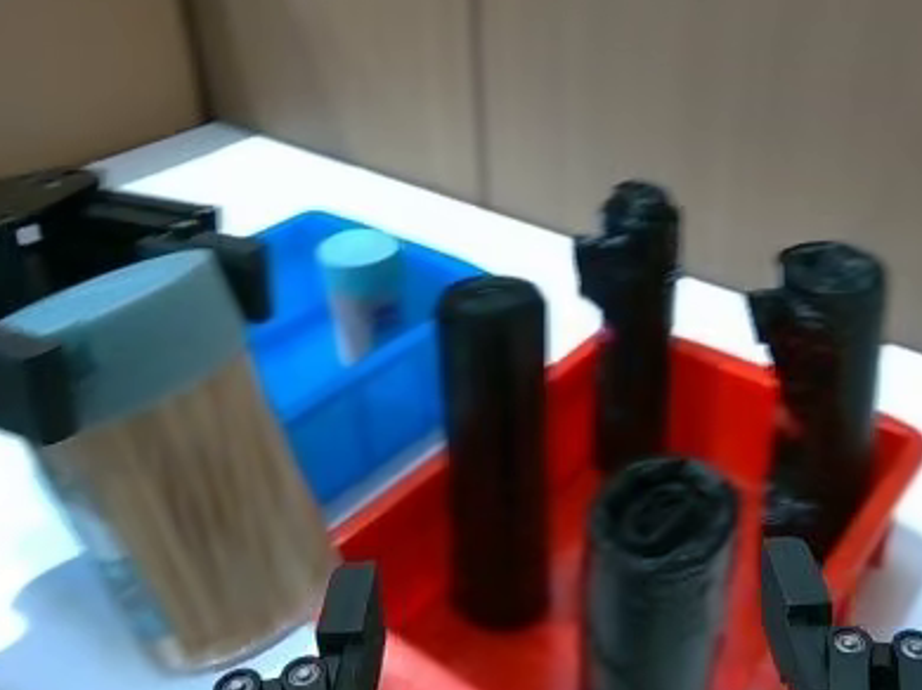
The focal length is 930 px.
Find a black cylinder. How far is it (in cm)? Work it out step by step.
Position in the image: (492, 320)
Opposite edges: (446, 453), (541, 452)
Size in the image = √((541 − 446)² + (453 − 452)²) = 95 px
Physical size ≈ 3.8 cm
Depth = focal length × physical size / size in the image = 930 × 3.8 / 95 = 37.2 cm
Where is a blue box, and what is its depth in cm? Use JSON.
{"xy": [351, 417], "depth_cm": 47.6}
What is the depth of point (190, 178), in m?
0.858
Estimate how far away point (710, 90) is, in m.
0.626
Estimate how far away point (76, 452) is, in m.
0.177
